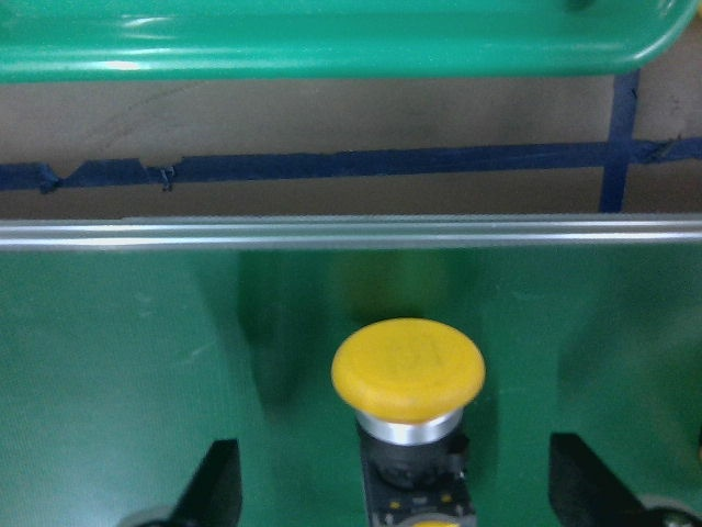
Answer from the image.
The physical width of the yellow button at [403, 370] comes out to 42 mm.
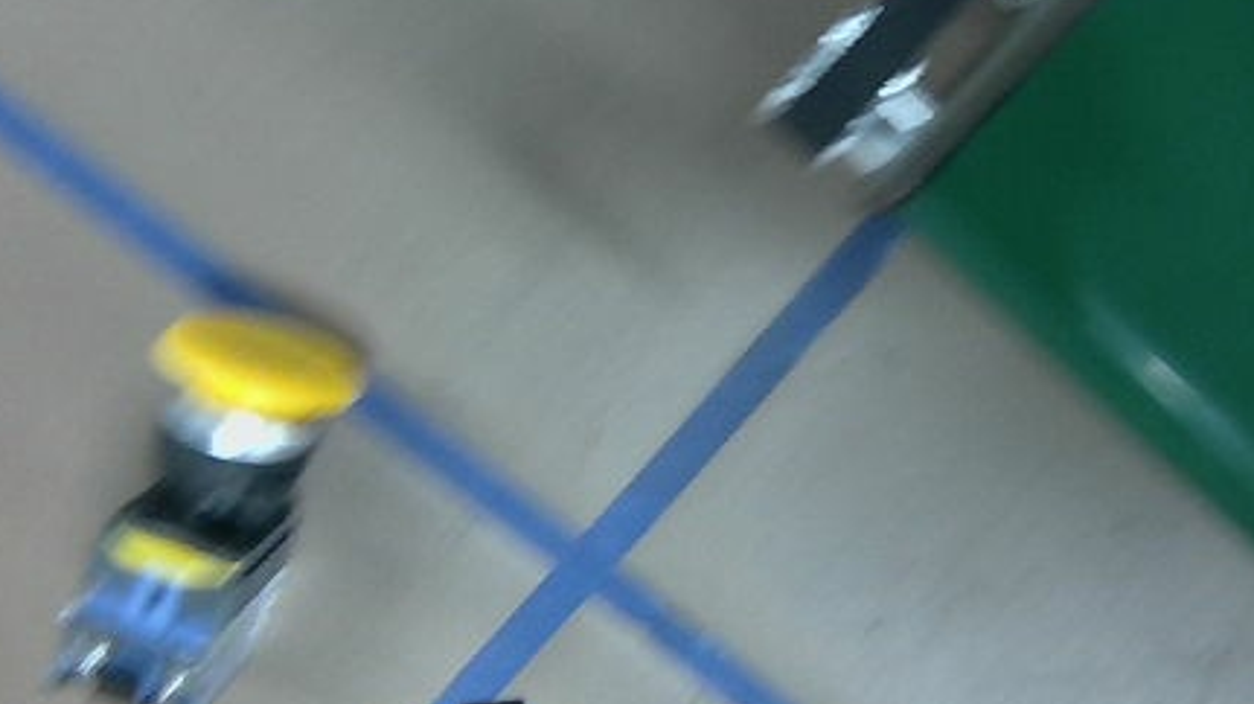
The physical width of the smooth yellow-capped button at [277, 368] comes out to 21 mm.
